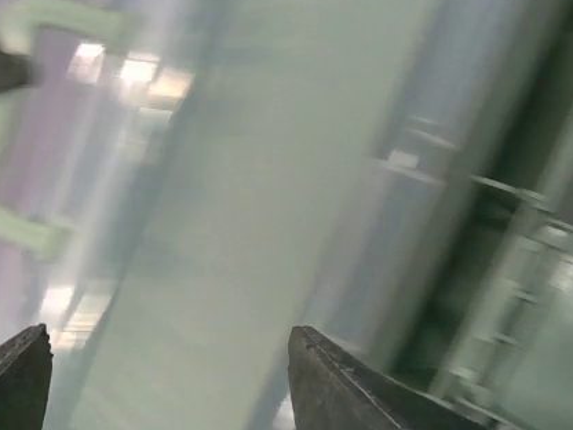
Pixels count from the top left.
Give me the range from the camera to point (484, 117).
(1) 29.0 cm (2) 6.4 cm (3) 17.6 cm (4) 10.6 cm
1

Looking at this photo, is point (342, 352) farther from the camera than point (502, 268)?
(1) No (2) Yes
1

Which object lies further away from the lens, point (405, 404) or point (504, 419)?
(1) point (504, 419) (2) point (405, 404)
1

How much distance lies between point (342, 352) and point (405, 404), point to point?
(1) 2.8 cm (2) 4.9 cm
1

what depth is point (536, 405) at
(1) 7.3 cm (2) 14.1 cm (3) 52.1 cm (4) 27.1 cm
4

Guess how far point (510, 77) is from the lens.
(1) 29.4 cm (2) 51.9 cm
1

